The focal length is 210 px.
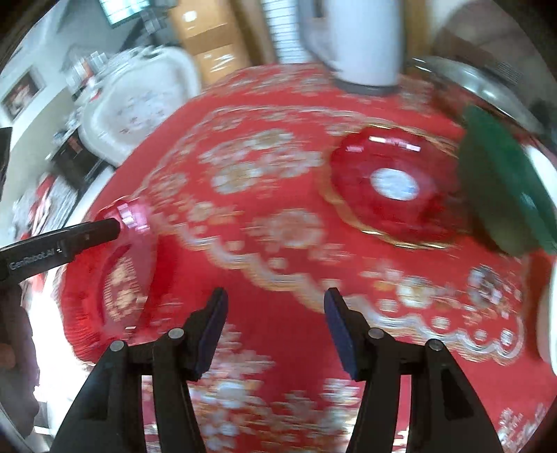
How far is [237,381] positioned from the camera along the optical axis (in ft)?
0.469

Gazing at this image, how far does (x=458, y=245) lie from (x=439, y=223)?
30mm

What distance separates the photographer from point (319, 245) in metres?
0.187

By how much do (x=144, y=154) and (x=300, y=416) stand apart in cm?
49.5

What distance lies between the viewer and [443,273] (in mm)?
145

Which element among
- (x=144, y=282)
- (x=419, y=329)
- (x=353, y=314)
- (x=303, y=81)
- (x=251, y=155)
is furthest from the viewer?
(x=303, y=81)

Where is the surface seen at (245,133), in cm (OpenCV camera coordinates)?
(-4.7, -15.7, 30.1)

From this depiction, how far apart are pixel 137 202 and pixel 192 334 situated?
0.206 metres

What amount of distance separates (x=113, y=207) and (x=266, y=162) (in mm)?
210

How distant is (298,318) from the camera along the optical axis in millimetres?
160

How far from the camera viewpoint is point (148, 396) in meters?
0.142

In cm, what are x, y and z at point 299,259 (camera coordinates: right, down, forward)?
(2.0, 2.0, 18.5)

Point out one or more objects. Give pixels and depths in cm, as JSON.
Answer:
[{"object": "smaller red plate", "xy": [390, 188], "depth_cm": 19.6}]

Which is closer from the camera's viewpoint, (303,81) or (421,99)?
(421,99)

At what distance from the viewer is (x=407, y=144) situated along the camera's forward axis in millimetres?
198

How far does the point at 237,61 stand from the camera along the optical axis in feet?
2.570

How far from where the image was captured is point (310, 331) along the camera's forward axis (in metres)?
0.153

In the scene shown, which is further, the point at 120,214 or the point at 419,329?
the point at 120,214
